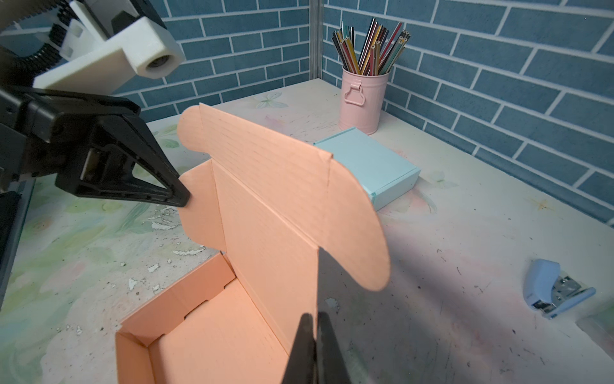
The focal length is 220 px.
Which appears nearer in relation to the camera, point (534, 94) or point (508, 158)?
point (534, 94)

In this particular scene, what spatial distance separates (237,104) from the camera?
59.8 cm

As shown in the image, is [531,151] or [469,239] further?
[531,151]

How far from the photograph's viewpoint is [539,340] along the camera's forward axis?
0.22 m

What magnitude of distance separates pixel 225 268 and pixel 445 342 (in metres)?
0.24

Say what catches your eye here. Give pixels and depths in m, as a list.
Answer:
- tray [213, 332]: 0.222 m

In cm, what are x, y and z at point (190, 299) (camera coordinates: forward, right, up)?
(22.8, -12.9, -9.7)

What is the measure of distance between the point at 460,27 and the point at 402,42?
0.15 metres

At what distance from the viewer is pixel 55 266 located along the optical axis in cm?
27.6

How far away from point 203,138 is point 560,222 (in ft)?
1.63

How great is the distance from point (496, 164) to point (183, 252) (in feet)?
1.93

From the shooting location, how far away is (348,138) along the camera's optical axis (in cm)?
40.2

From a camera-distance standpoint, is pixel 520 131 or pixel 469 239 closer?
pixel 469 239

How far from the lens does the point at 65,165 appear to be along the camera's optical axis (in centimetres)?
16.2

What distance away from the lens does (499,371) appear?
0.21 metres

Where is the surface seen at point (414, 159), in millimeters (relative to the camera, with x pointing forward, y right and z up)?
(430, 204, 76)

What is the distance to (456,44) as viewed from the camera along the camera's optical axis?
42.3cm

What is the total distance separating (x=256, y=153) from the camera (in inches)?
4.53
